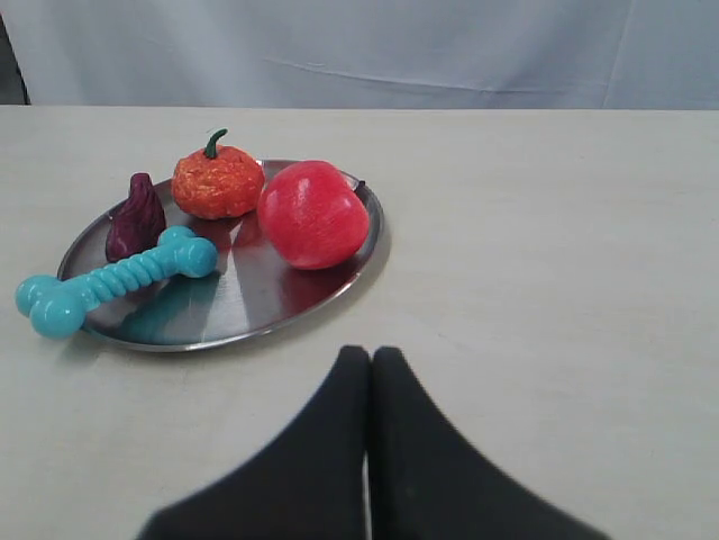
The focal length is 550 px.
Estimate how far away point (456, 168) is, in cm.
54.2
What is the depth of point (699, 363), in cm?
32.5
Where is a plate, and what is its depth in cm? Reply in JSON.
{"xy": [255, 295], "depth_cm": 40.7}
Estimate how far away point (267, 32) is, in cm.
103.1
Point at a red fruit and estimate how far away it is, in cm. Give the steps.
Pixel: (312, 216)
Edges: (280, 171), (342, 261)
Apparent size = √((342 − 280)² + (261 − 171)²) = 109 px
Actual size ≈ 8.0 cm
Distance from the camera = focal length × actual size / apparent size = 550 × 8.0 / 109 = 40.4 cm
